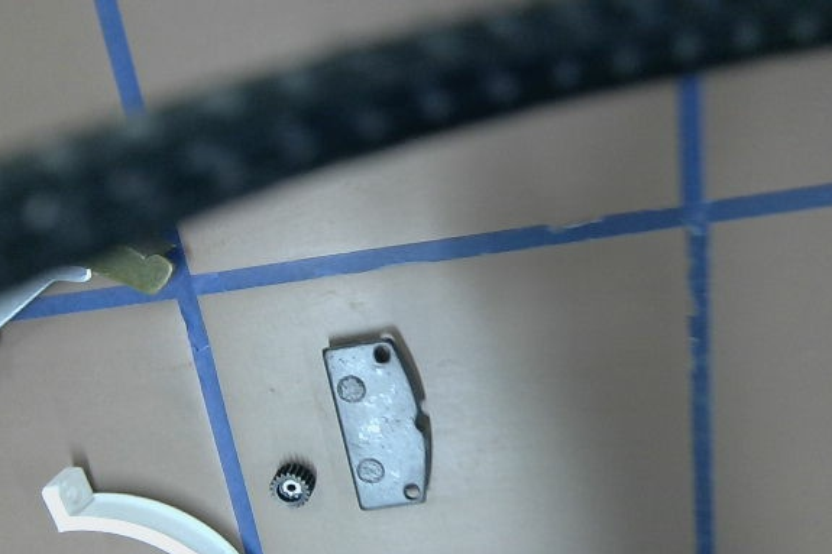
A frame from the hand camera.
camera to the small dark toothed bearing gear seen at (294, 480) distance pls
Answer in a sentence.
The small dark toothed bearing gear seen at (294, 480) has a depth from the camera of 34.7 cm.

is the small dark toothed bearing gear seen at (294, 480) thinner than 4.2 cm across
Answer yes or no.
Yes

